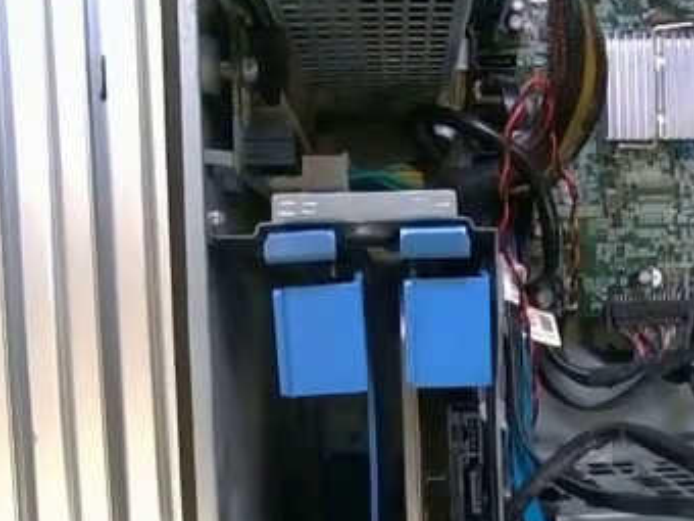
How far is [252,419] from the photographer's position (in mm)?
237

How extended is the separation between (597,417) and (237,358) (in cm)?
18.2

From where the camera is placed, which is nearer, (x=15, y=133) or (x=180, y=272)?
(x=180, y=272)

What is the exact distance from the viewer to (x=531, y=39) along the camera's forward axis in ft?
1.086

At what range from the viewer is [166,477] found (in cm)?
33.9

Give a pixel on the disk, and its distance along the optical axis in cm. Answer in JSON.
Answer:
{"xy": [456, 456], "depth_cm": 19.4}

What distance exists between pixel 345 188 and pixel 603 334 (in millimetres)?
146

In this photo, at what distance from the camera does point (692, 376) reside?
1.059 feet

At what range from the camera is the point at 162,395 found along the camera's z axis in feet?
1.128

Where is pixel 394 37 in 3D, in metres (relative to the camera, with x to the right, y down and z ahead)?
(0.014, -0.063, 0.237)

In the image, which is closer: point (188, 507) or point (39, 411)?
point (188, 507)

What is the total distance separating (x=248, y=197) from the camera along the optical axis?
0.212 metres

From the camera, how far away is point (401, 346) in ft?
0.658

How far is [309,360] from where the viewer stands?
0.631ft

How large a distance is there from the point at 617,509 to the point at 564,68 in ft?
0.476

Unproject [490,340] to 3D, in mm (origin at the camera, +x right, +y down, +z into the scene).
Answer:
(35, 19, 191)

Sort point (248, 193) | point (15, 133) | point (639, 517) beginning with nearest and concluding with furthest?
point (248, 193), point (639, 517), point (15, 133)

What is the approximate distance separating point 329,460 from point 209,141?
0.167 meters
